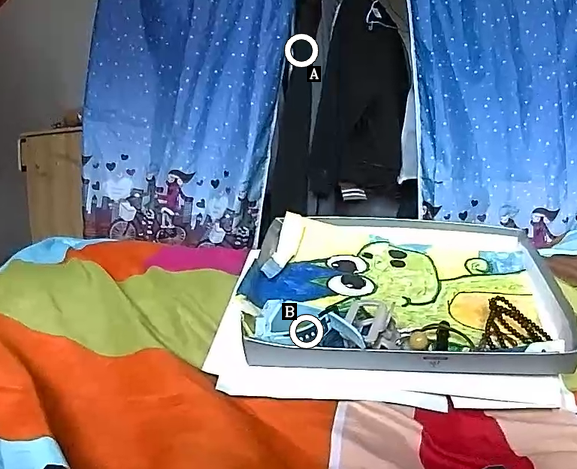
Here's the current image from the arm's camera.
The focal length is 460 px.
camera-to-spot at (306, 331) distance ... 0.4 m
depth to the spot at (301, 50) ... 1.2 m
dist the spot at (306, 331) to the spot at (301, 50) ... 1.0 m
